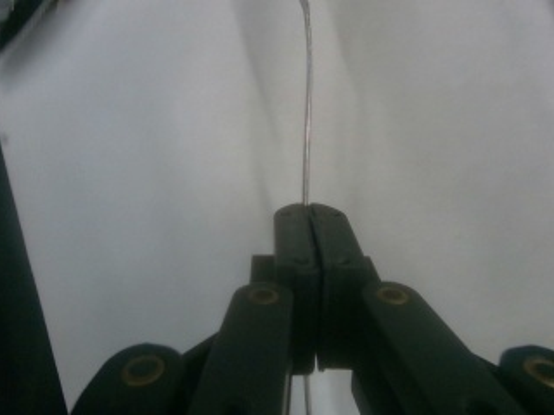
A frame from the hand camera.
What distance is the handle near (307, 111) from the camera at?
Around 0.144 meters

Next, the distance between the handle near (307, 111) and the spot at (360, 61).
Around 0.029 meters

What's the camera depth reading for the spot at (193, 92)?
Around 0.143 meters

